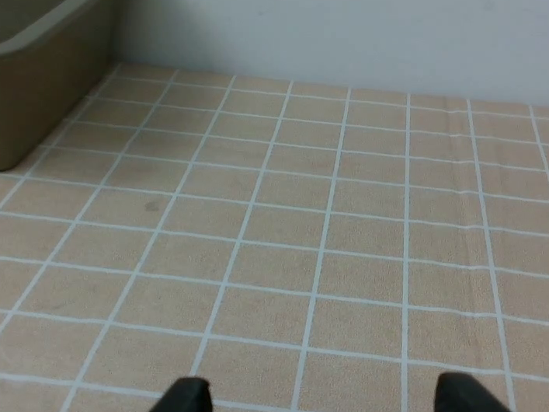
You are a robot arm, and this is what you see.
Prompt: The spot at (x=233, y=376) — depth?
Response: Somewhere near 316 millimeters.

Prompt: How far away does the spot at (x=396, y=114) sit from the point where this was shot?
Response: 540 millimeters or so.

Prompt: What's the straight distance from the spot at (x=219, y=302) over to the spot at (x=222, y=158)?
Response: Straight line: 144 millimeters.

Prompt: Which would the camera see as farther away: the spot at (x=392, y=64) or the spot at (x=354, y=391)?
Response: The spot at (x=392, y=64), it's more distant.

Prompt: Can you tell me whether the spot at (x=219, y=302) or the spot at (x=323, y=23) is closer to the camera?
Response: The spot at (x=219, y=302).

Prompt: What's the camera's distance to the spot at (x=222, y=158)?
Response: It's 476 millimeters away.

